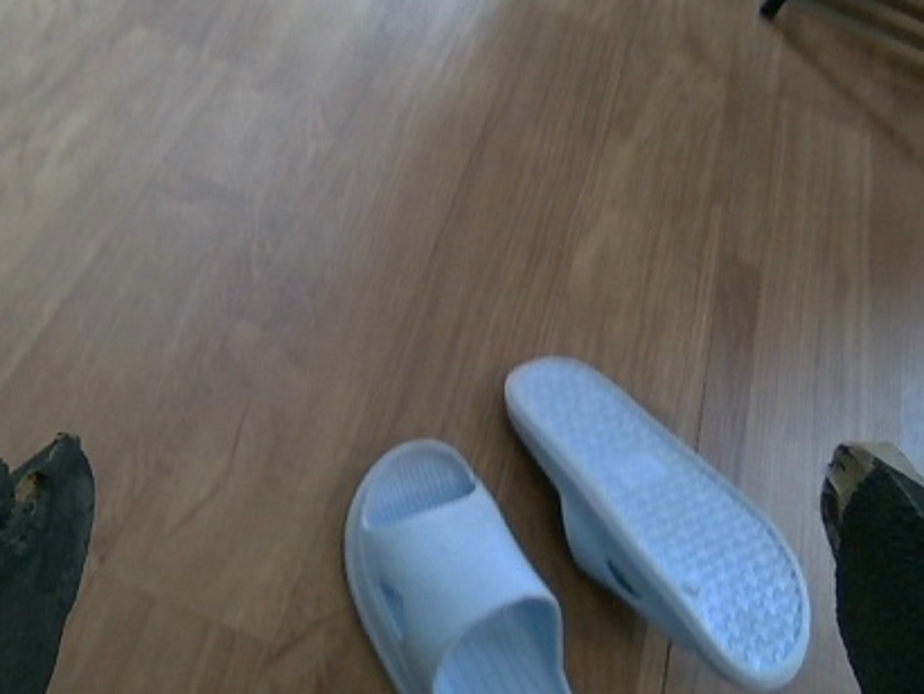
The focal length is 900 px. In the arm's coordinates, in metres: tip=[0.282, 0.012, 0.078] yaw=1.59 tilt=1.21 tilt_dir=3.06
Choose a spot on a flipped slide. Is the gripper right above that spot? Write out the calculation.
Flipped slide: pixel (656, 517)
Where the gripper would land: below the picture
Gap right in the picture ≈ 0.254 m
Gap up in the picture ≈ 0.163 m
Picture right, in the arm's axes = (cos(yaw), sin(yaw)) = (cos(1.59), sin(1.59)) = (-0.019, 1.000)
Picture up, in the arm's axes = (-sin(yaw), cos(yaw)) = (-1.000, -0.019)
Move = gap right × picture right + gap up × picture up = 0.254 × (-0.019, 1.000) + 0.163 × (-1.000, -0.019) = (-0.168, 0.251) m
Target = tip + move = (0.282, 0.012) + (-0.168, 0.251) = (0.114, 0.263) m
Distance to move = √((-0.168)² + 0.251²) = 0.302 m
Lined up (within 0.02 m)? 0.302 ≥ 0.02, so no
